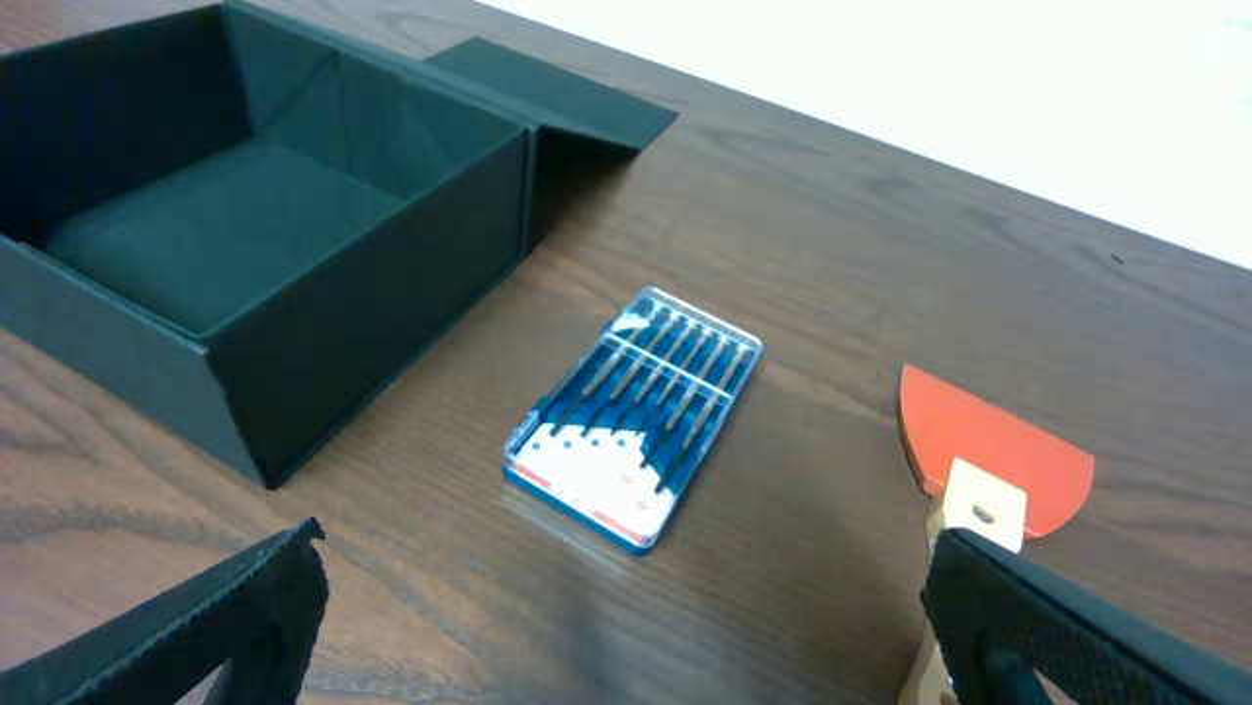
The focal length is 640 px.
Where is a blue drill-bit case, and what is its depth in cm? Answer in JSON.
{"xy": [611, 441], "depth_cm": 27.4}
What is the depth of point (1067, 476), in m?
0.299
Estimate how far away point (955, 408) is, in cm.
32.0
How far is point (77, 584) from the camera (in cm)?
20.1
